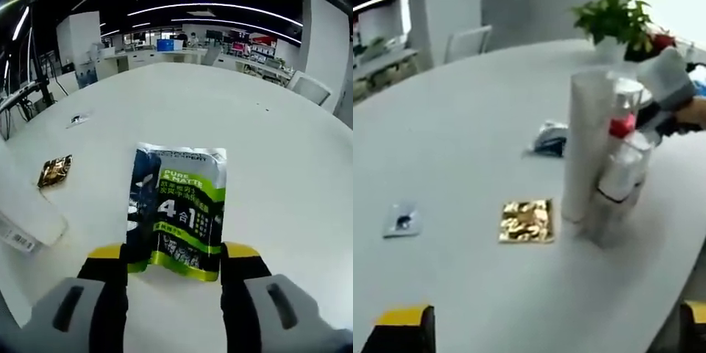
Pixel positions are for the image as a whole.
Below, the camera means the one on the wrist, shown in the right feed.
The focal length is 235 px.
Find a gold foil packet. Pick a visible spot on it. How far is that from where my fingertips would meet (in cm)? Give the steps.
Where the fingertips would meet: pixel (545, 298), depth ~ 12.4 cm
Gold foil packet: pixel (527, 220), depth ~ 28.5 cm
Ahead = object depth - fingertip depth = 28.5 - 12.4 = 16.1 cm
Right of the fingertips ~ -2.5 cm
Down from the fingertips ~ -3.4 cm
Straight-line distance = sqrt(ahead**2 + right**2 + down**2) = sqrt(16.1**2 + (-2.5)**2 + (-3.4)**2) = 16.6 cm
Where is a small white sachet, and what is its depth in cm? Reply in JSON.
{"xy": [401, 220], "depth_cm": 28.0}
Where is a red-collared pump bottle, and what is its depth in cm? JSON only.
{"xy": [621, 125], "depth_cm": 20.0}
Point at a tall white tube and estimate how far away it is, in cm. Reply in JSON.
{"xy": [579, 145], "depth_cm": 17.2}
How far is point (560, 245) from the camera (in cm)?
26.3
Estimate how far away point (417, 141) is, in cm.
41.2
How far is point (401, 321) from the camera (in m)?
0.077
